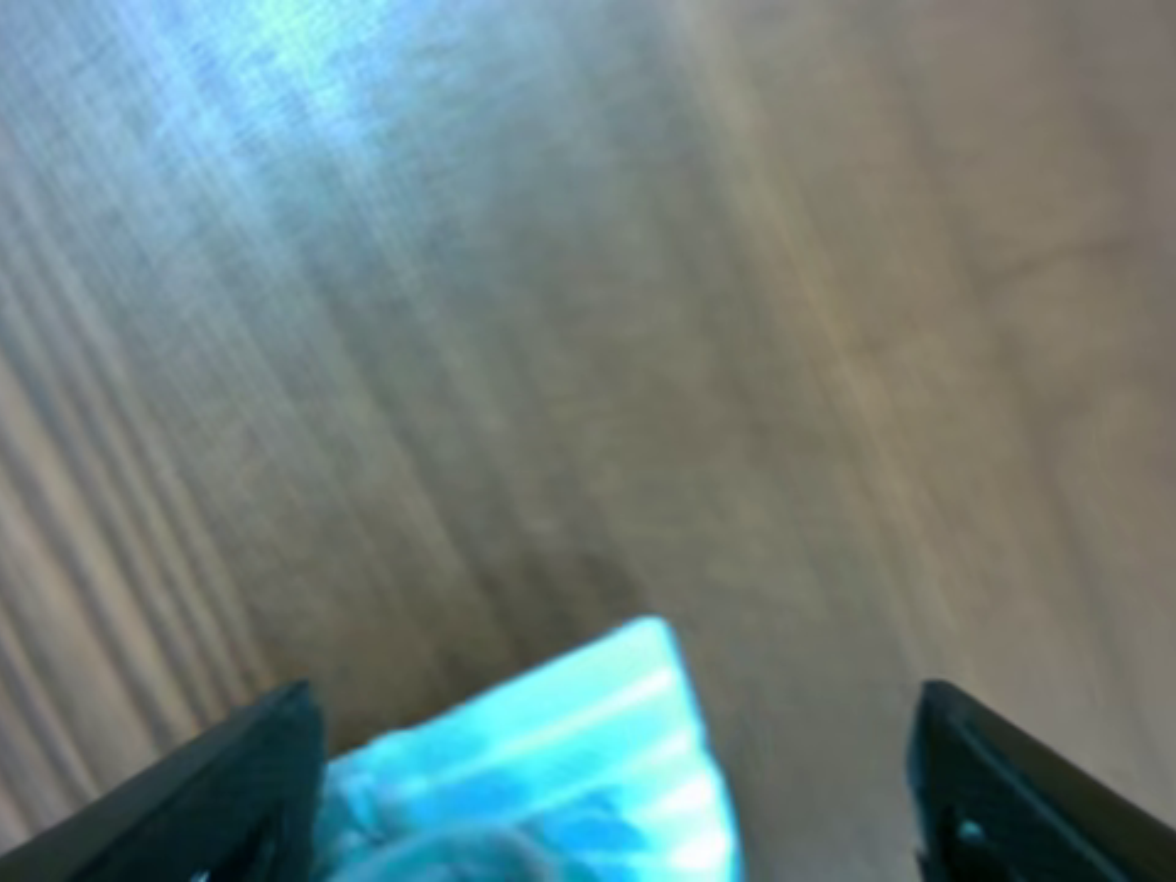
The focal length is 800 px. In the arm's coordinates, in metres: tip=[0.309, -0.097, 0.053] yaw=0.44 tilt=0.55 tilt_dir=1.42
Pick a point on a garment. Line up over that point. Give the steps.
Garment: pixel (554, 785)
Spot straight below the gripper: (510, 611)
Error right in the image ≈ 0.004 m
Error up in the image ≈ -0.026 m
Image right, in the arm's axes = (cos(yaw), sin(yaw)) = (cos(0.44), sin(0.44)) = (0.905, 0.426)
Image up, in the arm's axes = (-sin(yaw), cos(yaw)) = (-0.426, 0.905)
Move = error right · image right + error up · image up = 0.004 · (0.905, 0.426) + (-0.026) · (-0.426, 0.905) = (0.015, -0.022) m
New position = tip + move = (0.309, -0.097) + (0.015, -0.022) = (0.324, -0.119) m
Distance to move = √(0.015² + (-0.022)²) = 0.027 m
Lined up already (within 0.02 m)? 0.027 ≥ 0.02, so no
